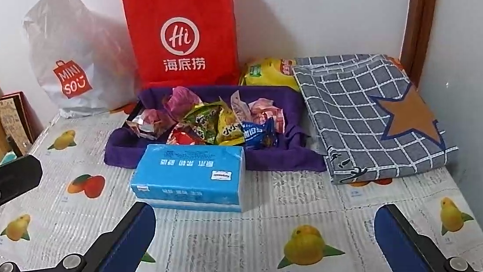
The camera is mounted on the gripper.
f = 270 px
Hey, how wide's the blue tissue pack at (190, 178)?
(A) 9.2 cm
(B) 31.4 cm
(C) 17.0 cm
A

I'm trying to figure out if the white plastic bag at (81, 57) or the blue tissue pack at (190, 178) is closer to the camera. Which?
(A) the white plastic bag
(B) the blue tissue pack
B

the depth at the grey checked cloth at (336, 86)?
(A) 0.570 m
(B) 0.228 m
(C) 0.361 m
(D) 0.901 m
A

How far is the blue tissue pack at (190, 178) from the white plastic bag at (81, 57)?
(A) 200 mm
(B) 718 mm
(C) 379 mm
C

